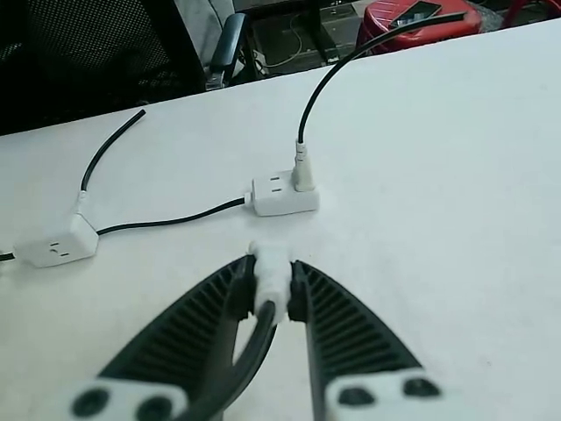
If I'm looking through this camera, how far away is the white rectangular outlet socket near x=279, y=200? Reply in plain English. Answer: The estimated depth of the white rectangular outlet socket near x=279, y=200 from the camera is 28.6 cm.
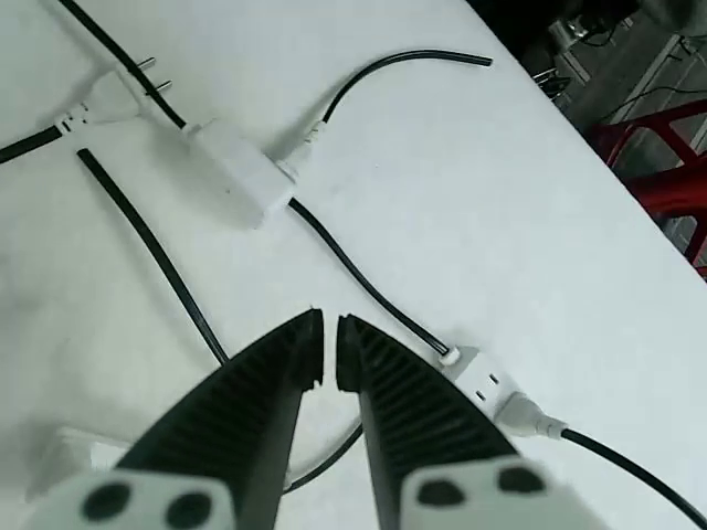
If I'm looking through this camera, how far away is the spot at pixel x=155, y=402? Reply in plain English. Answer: The estimated depth of the spot at pixel x=155, y=402 from the camera is 23.4 cm.
